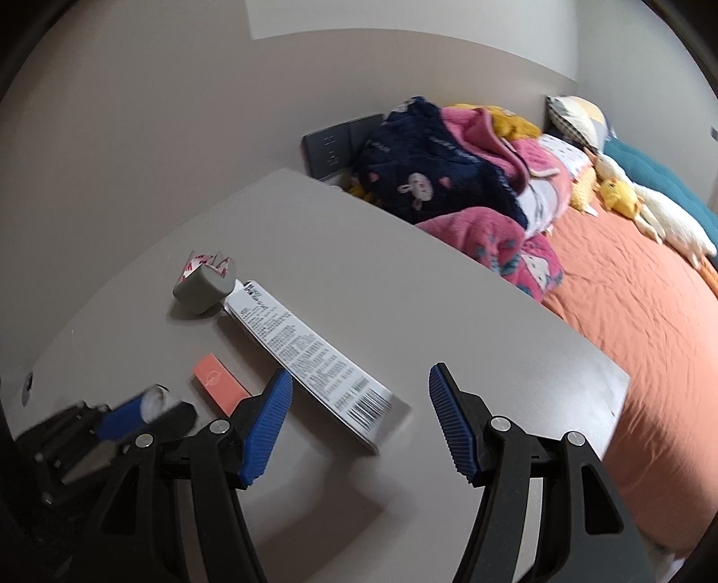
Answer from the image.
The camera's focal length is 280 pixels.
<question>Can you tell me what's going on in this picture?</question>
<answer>A black gripper with blue finger pads is over a grey tabletop holding a long white printed box and a few small items, with a pile of colourful fabric and a bed with soft toys behind it.</answer>
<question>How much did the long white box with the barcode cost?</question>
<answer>I can't tell its price from the photo.</answer>
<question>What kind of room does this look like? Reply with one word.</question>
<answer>Bedroom</answer>
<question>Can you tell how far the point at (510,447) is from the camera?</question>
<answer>5.7 cm.</answer>
